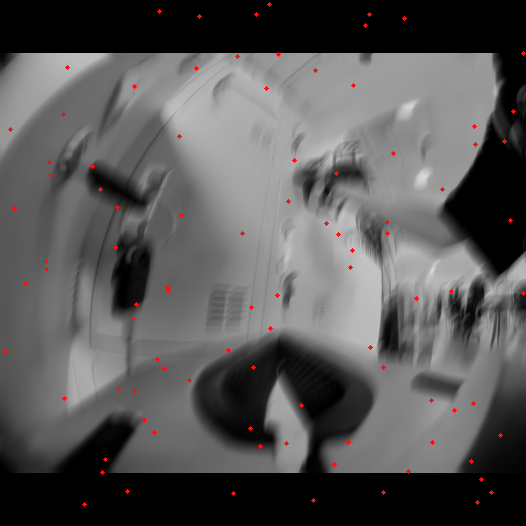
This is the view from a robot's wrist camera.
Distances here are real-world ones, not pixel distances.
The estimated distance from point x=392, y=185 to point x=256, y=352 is 663.9 cm.
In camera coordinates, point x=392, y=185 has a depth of 387.5 cm.
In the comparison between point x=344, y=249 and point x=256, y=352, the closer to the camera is point x=256, y=352.
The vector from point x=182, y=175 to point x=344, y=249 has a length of 52.2 cm.
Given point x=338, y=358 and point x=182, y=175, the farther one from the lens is point x=182, y=175.
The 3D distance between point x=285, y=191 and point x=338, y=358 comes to 39.4 cm.
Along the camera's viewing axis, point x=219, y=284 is 25.9 cm out.
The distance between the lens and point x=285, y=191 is 37.6 cm.
